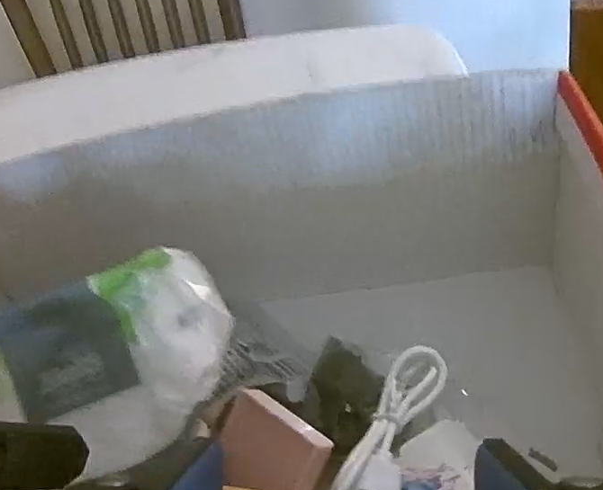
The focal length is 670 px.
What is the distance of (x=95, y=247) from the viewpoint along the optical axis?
0.998 ft

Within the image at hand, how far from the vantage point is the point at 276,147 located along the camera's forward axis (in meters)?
0.271

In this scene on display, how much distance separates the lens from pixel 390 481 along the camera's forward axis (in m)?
0.198

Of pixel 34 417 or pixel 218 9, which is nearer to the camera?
pixel 34 417

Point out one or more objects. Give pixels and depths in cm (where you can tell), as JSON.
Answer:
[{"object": "pink flat box", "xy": [276, 440], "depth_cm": 23.1}, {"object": "white coiled usb cable", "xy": [388, 427]}]

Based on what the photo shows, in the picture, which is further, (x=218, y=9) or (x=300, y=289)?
(x=218, y=9)

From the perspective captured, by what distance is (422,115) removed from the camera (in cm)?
25.9

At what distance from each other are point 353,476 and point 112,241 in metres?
0.163

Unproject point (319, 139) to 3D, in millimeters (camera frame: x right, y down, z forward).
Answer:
(7, -43, 269)

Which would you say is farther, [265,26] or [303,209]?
[265,26]

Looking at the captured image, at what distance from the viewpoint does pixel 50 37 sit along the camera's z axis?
3.981ft

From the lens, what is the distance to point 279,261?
312 mm

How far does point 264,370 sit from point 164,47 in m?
1.088

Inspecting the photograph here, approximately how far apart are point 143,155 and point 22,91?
0.400 metres

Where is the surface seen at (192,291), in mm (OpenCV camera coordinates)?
(-34, 14, 208)

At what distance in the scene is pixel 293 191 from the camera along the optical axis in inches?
11.24

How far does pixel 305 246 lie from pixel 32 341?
13.8cm

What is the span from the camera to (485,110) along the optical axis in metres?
0.255
